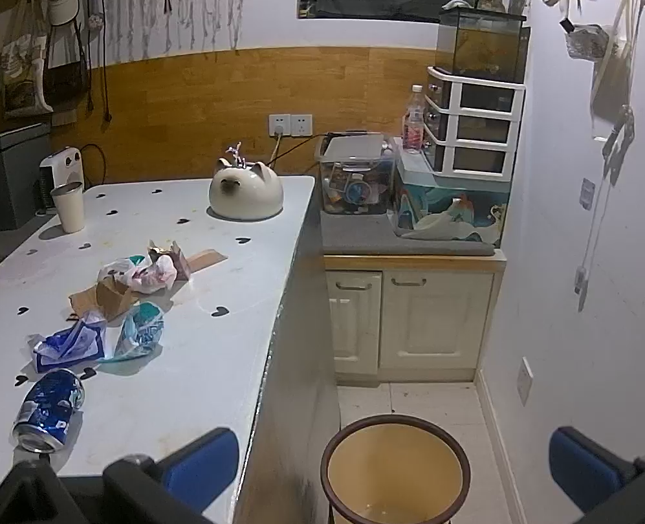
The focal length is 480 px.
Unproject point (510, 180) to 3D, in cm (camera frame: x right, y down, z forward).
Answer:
(54.6, -24.9, 133.1)

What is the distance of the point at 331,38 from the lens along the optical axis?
1715 millimetres

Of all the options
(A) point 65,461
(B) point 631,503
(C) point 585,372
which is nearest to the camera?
(B) point 631,503

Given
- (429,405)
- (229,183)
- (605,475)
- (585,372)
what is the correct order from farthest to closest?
(429,405), (229,183), (585,372), (605,475)

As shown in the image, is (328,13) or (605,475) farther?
(328,13)

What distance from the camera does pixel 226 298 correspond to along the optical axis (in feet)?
2.52

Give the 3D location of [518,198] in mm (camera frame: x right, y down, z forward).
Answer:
(547, -188, 1276)

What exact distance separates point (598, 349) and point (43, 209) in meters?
2.05

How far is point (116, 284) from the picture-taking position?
74.9cm

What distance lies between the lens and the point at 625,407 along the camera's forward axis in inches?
25.84

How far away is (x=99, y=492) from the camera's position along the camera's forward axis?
80 mm

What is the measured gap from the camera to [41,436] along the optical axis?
1.459ft

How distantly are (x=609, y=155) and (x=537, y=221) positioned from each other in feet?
1.30

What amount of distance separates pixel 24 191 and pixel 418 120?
158.6 cm

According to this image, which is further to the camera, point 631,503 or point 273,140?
point 273,140

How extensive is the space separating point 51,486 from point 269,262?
31.78 inches

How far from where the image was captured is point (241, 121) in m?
1.87

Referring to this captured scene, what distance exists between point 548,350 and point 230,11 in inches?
64.33

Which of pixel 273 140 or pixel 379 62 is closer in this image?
pixel 379 62

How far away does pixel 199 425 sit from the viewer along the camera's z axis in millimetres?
519

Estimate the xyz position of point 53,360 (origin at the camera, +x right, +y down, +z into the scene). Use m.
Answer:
(-0.389, 0.127, 0.600)

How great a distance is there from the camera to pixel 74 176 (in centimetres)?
186.4

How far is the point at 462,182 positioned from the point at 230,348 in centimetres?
94.5
